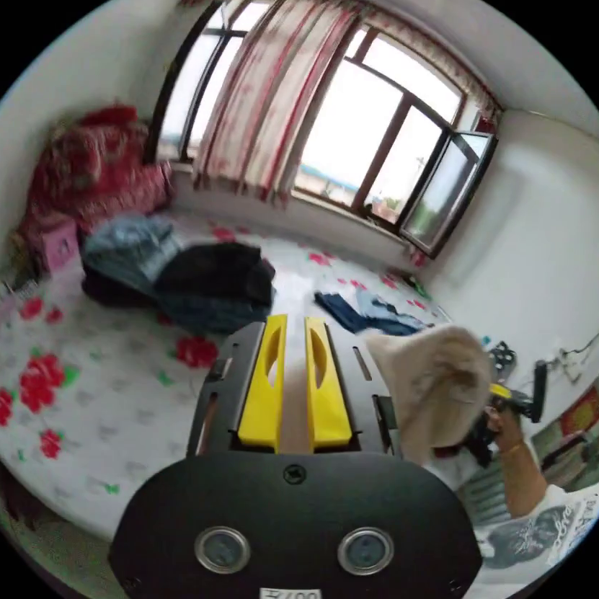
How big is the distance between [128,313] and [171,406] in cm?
41.8

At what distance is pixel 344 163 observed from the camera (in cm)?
181.5

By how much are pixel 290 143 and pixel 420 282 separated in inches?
78.84

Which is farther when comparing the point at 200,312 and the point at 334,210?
the point at 334,210

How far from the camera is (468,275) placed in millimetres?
1573

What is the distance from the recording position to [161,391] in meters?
0.451

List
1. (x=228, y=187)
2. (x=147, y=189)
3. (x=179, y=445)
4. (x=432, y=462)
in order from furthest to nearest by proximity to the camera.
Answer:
(x=228, y=187) → (x=147, y=189) → (x=432, y=462) → (x=179, y=445)

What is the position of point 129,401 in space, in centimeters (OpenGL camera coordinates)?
(-46.3, -26.4, -38.3)

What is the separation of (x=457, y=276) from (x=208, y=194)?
8.196ft

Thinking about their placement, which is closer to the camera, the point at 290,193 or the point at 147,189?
the point at 147,189

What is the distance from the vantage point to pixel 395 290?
175.8cm

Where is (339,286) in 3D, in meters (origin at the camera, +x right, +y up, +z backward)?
(0.280, 0.093, -1.393)

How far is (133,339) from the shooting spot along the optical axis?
537 mm

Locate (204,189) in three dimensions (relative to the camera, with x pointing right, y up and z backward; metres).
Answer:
(-0.822, 0.975, -1.522)

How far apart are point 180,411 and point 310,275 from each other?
3.627ft

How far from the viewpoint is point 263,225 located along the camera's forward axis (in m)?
1.803

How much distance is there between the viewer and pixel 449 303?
1.756 m

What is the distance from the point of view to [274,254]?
1.443m

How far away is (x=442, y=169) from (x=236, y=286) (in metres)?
2.660

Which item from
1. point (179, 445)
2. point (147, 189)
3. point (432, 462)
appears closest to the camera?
point (179, 445)

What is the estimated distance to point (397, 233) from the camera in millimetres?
2155

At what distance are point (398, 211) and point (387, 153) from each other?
69.3cm

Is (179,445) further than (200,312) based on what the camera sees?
No
